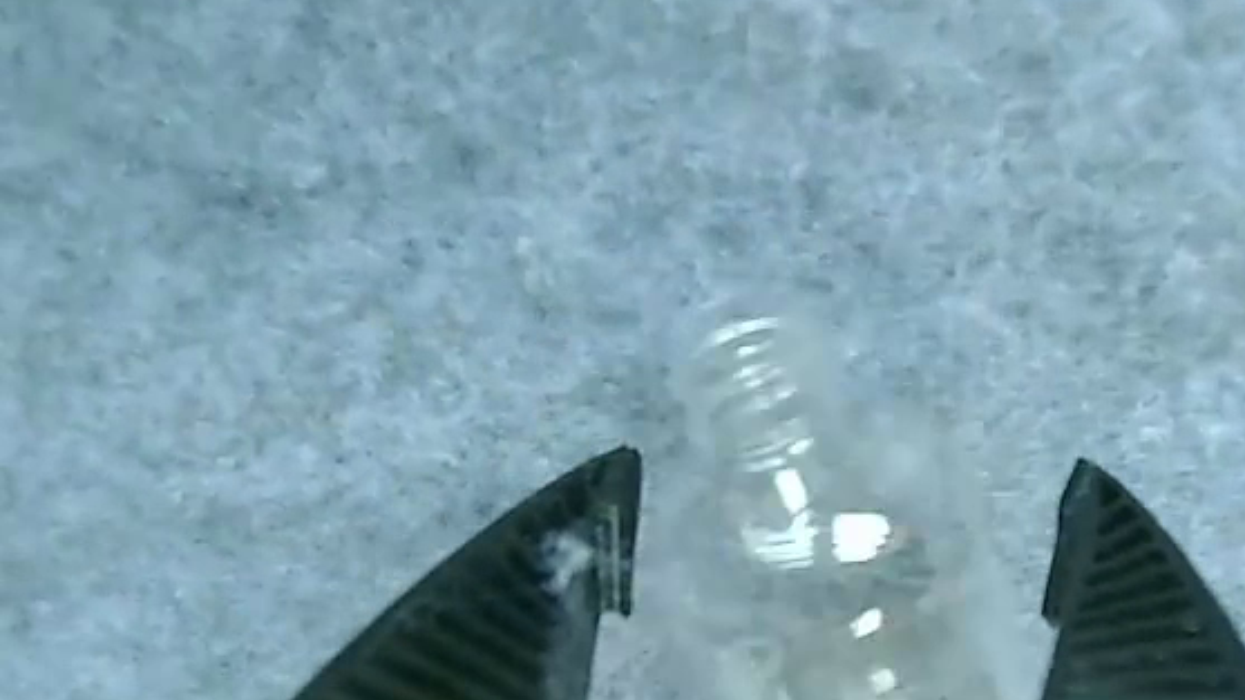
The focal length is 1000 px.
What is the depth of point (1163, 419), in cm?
14.0
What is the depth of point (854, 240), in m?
0.131
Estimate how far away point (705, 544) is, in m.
0.153
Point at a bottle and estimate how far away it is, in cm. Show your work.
Location: (837, 616)
Edges: (679, 588), (979, 551)
Size in pixels = sqrt((979 - 679)**2 + (588 - 551)**2) = 302 px
Physical size ~ 4.6 cm
Depth = focal length * physical size / size in pixels = 1000 * 4.6 / 302 = 15.2 cm
